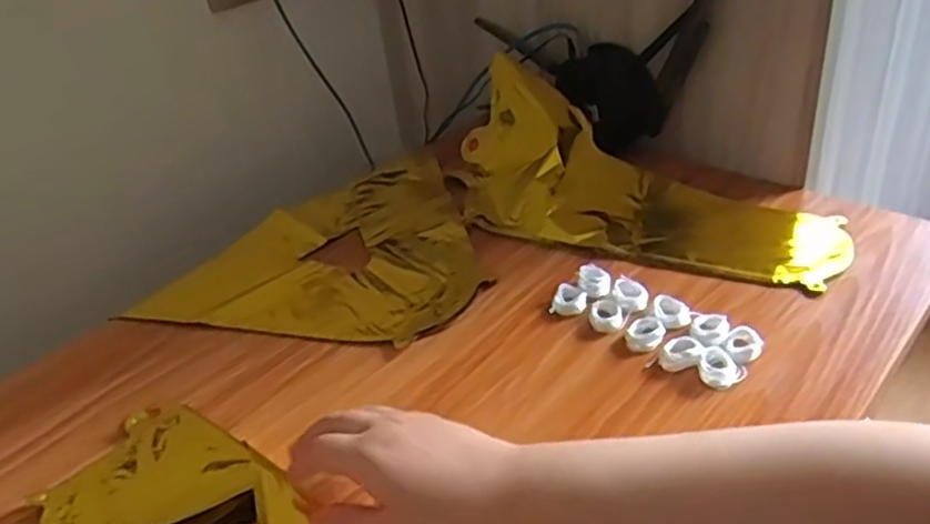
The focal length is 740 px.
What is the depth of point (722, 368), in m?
0.530
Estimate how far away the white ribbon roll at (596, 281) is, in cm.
63.2
